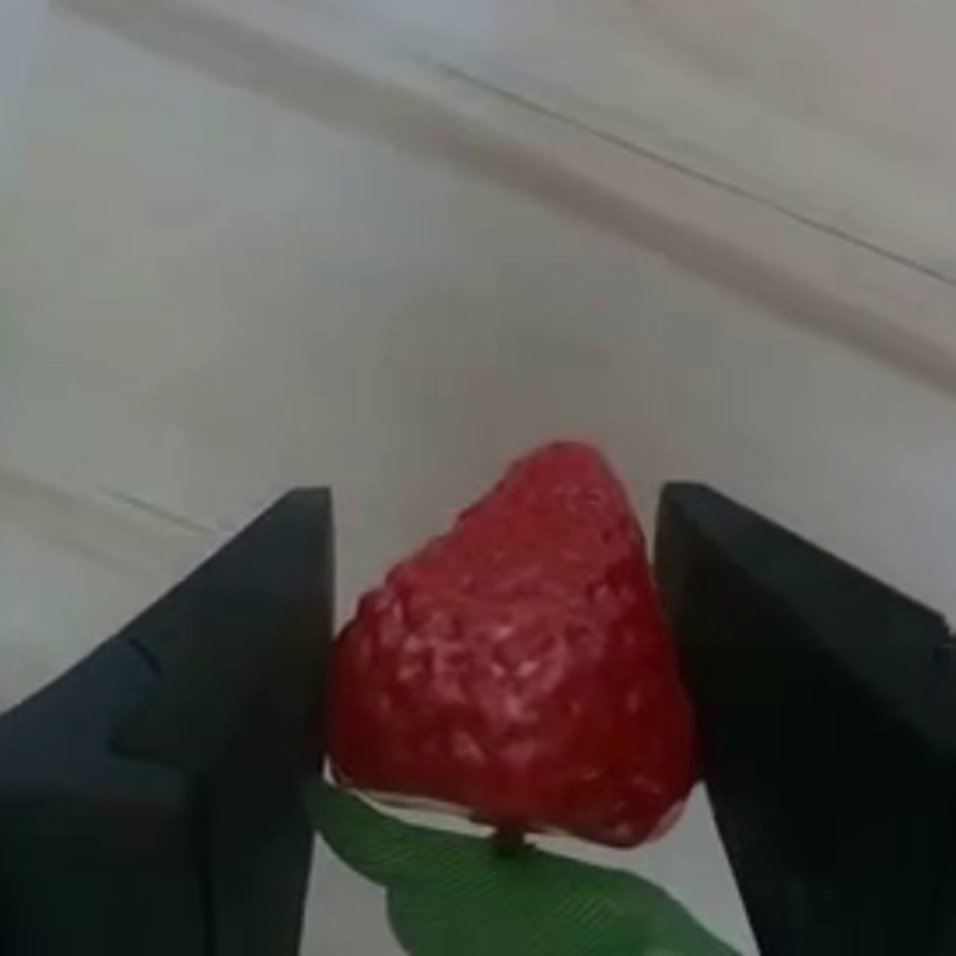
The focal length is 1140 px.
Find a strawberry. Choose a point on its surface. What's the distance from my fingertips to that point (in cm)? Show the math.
Where the fingertips would meet: at (499, 528), depth ≈ 10.9 cm
Strawberry: at (513, 716), depth ≈ 8.2 cm
Ahead = object depth − fingertip depth = 8.2 − 10.9 = -2.7 cm
Right of the fingertips ≈ -0.2 cm
Down from the fingertips ≈ 0.9 cm
Straight-line distance = √(ahead² + right² + down²) = √((-2.7)² + (-0.2)² + 0.9²) = 2.9 cm
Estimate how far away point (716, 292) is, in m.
0.119
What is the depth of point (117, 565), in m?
0.127
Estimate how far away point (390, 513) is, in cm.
12.4
